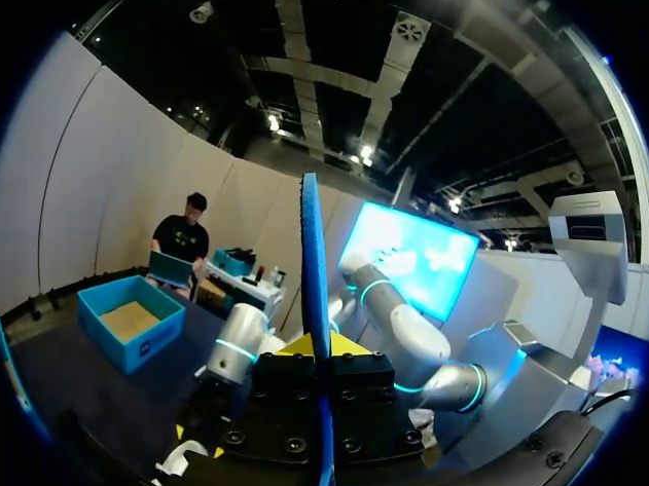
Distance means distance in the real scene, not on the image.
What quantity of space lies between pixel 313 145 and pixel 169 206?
487.1 centimetres

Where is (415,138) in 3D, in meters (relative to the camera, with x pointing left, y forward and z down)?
(-2.009, 4.149, -2.348)

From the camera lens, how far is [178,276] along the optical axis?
4.323 ft

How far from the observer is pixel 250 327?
17.42 inches

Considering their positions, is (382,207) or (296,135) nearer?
(382,207)

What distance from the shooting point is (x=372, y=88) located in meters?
3.245

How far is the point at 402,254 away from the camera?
1616 mm

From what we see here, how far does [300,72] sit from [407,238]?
13.243 feet

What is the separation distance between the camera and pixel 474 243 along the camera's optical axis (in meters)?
1.258

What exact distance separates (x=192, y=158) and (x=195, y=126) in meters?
3.160

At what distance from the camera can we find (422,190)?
5618 millimetres

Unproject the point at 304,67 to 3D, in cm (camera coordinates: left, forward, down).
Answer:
(38.1, 323.0, -346.0)

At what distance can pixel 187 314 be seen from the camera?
0.887 meters

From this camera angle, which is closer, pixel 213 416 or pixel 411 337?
pixel 411 337

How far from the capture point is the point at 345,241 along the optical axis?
223.2 centimetres

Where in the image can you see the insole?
(314, 295)

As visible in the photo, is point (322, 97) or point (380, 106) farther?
point (322, 97)

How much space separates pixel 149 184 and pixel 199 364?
2134 mm
